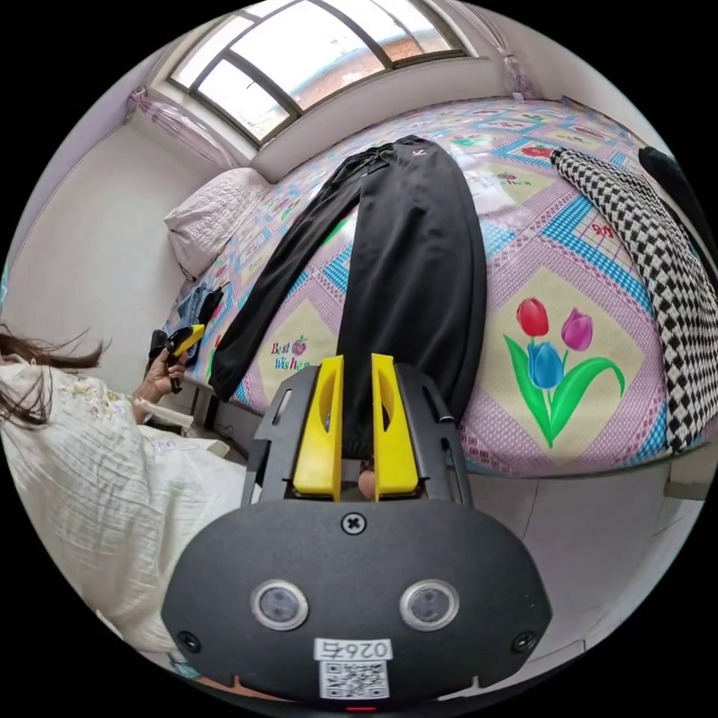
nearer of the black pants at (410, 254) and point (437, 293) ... point (437, 293)
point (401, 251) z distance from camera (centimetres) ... 31
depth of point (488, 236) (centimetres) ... 24
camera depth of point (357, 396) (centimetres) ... 27
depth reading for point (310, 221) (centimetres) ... 54
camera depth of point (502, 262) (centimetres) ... 22
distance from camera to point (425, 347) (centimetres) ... 25
